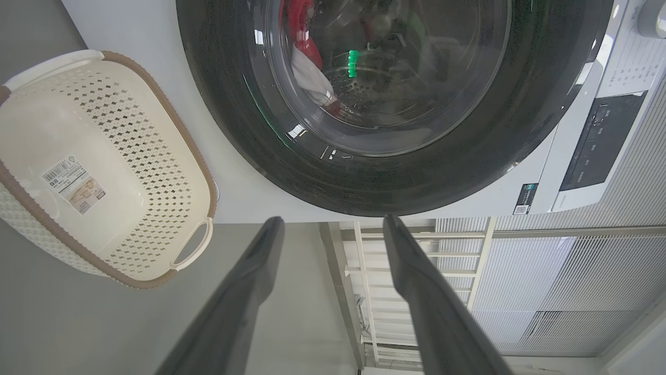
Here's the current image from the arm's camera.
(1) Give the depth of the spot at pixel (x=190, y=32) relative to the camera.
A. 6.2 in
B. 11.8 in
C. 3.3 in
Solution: B.
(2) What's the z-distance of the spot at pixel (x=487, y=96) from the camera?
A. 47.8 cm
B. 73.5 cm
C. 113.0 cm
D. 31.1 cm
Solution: D.
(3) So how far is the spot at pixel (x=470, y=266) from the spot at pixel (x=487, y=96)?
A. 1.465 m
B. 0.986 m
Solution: A.
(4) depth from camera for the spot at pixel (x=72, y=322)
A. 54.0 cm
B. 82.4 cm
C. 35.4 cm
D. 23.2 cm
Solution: C.
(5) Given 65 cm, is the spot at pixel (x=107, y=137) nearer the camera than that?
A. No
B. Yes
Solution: B.
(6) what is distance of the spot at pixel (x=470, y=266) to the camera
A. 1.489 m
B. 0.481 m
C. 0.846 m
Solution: A.
